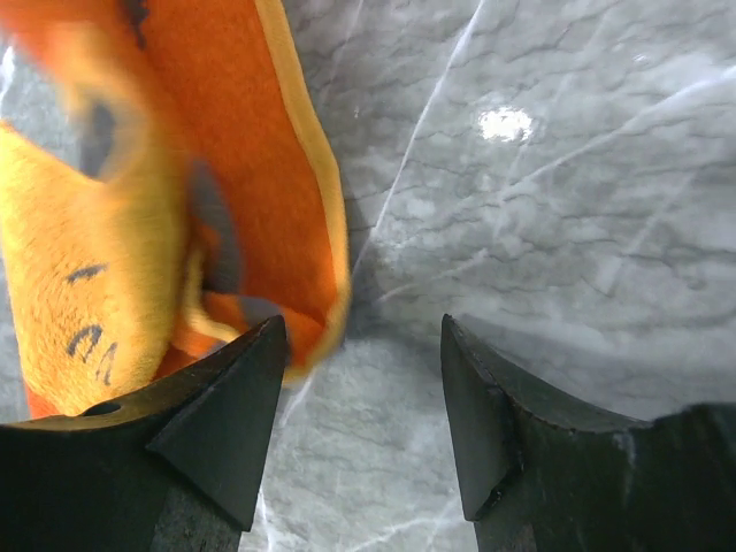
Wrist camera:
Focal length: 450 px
### Tell me which of the surface at (313, 124) and the surface at (682, 314) is more distant from the lens.
(A) the surface at (682, 314) (B) the surface at (313, 124)
B

### In the actual world, the surface at (163, 28) is how far from the surface at (313, 124)?
(A) 1.3 inches (B) 12.4 inches (C) 2.8 inches (D) 5.8 inches
C

### How far away does the surface at (498, 309) sit from the point where this was shot?
(A) 5.7 inches (B) 3.0 inches
A

### Estimate depth: the surface at (583, 238).
(A) 2.9 inches (B) 1.7 inches (C) 5.2 inches
C

